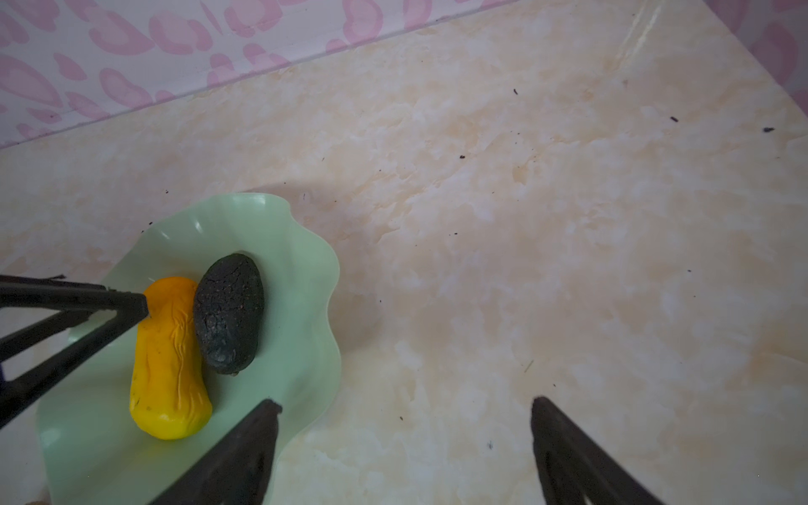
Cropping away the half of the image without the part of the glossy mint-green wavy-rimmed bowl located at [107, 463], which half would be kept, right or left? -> left
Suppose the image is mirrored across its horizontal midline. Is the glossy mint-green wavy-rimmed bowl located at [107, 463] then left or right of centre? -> left
